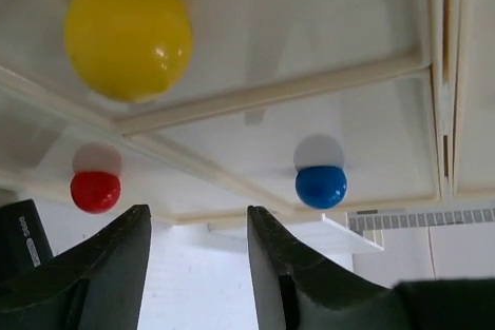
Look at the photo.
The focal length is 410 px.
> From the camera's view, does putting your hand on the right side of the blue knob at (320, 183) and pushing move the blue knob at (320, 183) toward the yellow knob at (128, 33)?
Yes
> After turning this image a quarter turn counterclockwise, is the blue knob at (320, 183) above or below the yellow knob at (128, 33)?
Above
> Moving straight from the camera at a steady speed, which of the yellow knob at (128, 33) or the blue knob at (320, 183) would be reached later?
The blue knob
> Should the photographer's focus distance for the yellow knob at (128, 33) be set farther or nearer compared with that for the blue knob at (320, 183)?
Nearer
